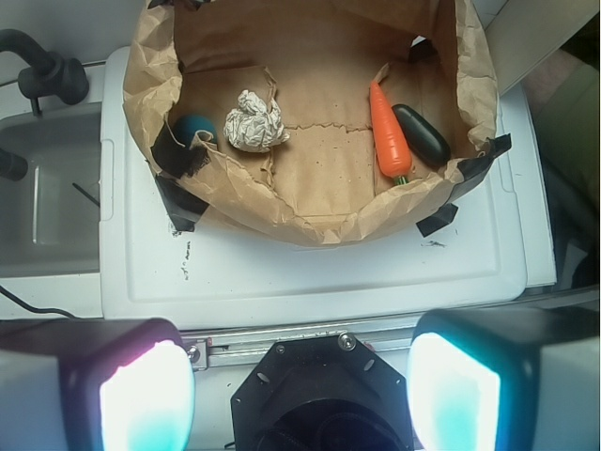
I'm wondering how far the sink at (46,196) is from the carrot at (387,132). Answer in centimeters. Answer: ~35.1 cm
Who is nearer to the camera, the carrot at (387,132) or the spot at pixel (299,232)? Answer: The spot at pixel (299,232)
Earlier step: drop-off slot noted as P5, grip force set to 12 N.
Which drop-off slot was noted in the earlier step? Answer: P5
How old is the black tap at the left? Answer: Can't tell from the photo
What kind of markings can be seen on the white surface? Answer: Small dark handwritten-looking marks
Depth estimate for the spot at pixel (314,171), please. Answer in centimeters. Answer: ~30.0 cm
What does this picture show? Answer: A gripper's view of an open brown paper bag on a white surface, holding a carrot, a dark elongated object, a crumpled pale ball and a blue round object, with a grey sink to the left.
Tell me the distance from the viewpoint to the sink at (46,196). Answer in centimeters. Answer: ~31.2 cm
